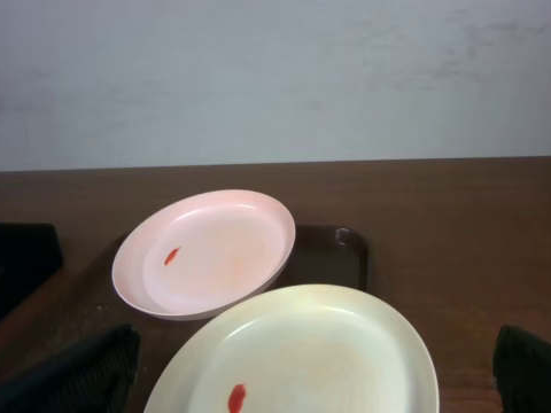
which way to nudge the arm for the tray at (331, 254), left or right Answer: Right
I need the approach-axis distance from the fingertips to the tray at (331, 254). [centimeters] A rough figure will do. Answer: 28 cm
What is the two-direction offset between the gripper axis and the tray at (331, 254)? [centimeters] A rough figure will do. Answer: 2 cm right, 15 cm down
